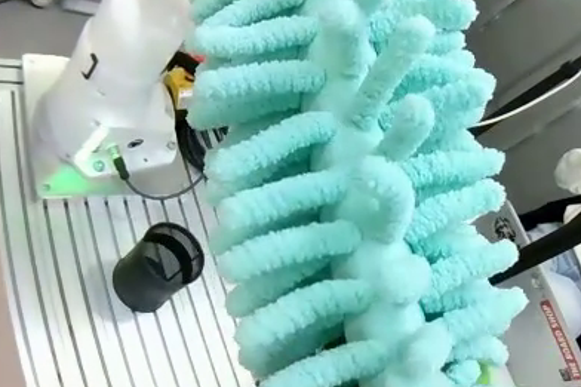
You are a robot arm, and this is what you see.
The black cylinder at (163, 263) is roughly 6.0 cm across.
The camera is separated from the black cylinder at (163, 263) by 49.2 cm.
